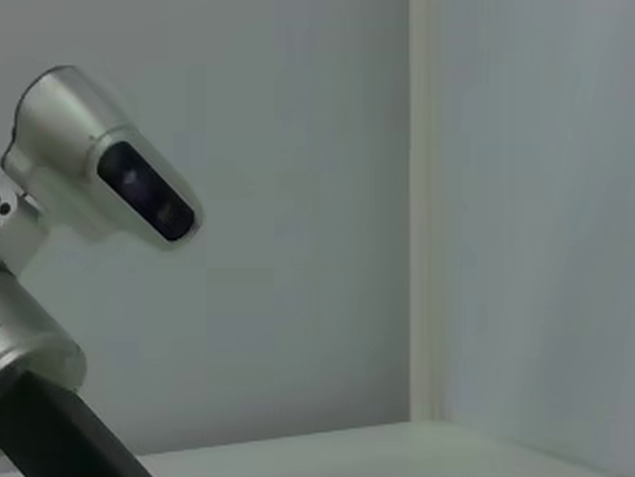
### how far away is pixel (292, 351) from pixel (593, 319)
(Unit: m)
Around 0.237 metres

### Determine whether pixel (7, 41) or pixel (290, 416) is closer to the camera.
Pixel (7, 41)

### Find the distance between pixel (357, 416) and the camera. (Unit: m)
Around 1.000 metres

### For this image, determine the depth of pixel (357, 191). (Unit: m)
Around 0.979 metres

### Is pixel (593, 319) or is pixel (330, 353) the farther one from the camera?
Pixel (330, 353)

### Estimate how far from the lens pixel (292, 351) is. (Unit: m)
Around 0.964 metres

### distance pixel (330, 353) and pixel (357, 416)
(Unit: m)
Around 0.059 metres

